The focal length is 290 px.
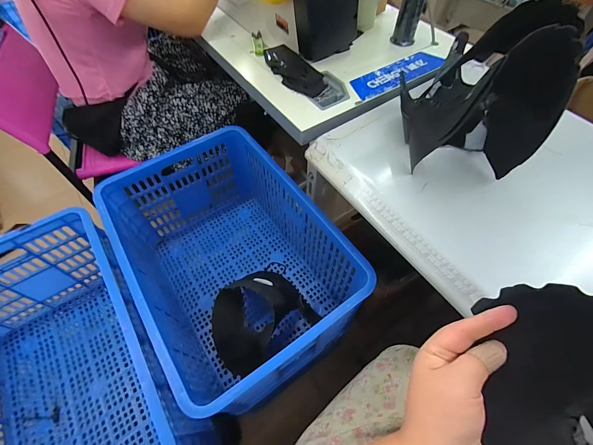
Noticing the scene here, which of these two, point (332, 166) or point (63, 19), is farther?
point (63, 19)

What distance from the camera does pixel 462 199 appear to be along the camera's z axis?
54.7 cm

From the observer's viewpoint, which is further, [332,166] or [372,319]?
[372,319]

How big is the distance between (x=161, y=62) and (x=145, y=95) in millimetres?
162

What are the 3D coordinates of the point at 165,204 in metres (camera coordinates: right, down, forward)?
(-0.390, -0.054, 0.856)

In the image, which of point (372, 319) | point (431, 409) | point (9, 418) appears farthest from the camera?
point (372, 319)

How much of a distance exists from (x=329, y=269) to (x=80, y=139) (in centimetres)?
84.7

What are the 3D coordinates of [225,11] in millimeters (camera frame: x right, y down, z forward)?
(-205, -607, 830)

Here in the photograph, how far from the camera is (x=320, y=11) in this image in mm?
598

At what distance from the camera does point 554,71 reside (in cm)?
35.8

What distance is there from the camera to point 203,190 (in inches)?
35.99

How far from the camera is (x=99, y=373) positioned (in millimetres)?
732

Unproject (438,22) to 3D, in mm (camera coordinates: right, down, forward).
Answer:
(1015, -1432, 2071)

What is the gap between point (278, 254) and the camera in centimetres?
91.8

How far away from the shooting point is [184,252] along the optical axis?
0.920 m

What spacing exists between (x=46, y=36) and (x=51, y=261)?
0.517m

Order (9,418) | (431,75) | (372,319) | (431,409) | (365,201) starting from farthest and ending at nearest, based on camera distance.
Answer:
(372,319) → (9,418) → (431,75) → (365,201) → (431,409)

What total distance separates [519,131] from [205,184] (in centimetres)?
77.3

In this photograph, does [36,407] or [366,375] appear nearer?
[366,375]

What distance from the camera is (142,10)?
648mm

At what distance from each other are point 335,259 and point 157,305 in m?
0.399

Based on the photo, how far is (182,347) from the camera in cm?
58.8

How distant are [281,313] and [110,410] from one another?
471 millimetres
